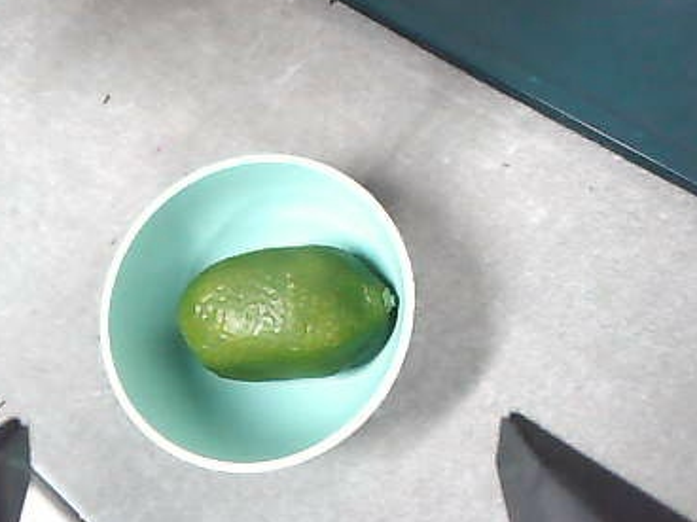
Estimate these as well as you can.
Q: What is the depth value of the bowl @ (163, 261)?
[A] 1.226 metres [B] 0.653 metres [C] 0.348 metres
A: [C]
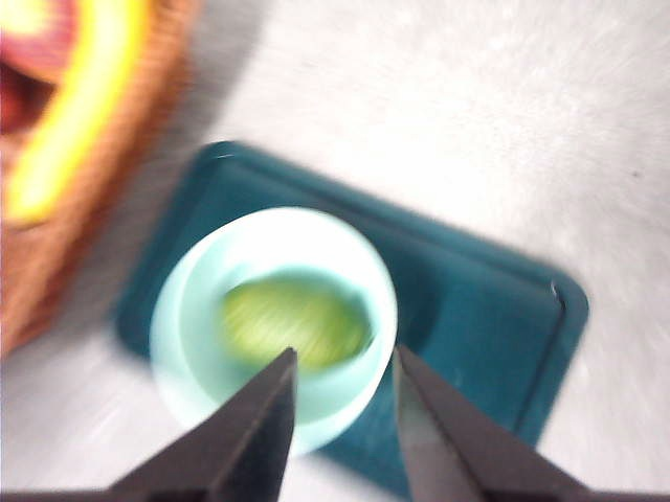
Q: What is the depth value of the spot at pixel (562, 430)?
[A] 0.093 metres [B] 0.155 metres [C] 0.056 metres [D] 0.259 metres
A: [D]
